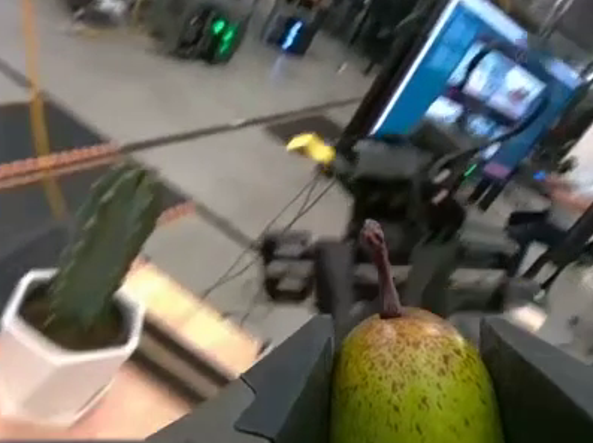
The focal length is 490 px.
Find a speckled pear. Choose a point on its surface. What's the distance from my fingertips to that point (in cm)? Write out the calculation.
Where the fingertips would meet: pixel (408, 336), depth ≈ 11.0 cm
Speckled pear: pixel (408, 404), depth ≈ 8.2 cm
Ahead = object depth − fingertip depth = 8.2 − 11.0 = -2.8 cm
Right of the fingertips ≈ -0.2 cm
Down from the fingertips ≈ 0.7 cm
Straight-line distance = √(ahead² + right² + down²) = √((-2.8)² + (-0.2)² + 0.7²) = 2.9 cm
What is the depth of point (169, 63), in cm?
394.3
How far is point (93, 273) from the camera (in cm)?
47.5
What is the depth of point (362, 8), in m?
5.437
